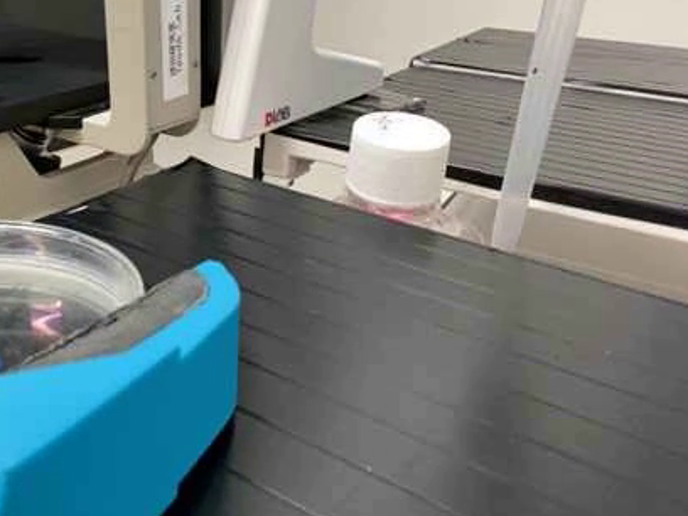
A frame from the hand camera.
distance camera the surface at [263, 81]
About 34.2 cm.
Depth of the surface at [343, 76] from the viewer?
About 40.3 cm from the camera.
Depth check: is the surface at [63, 263] in front of the surface at [629, 231] from the camera's point of view? Reply YES or NO.
YES
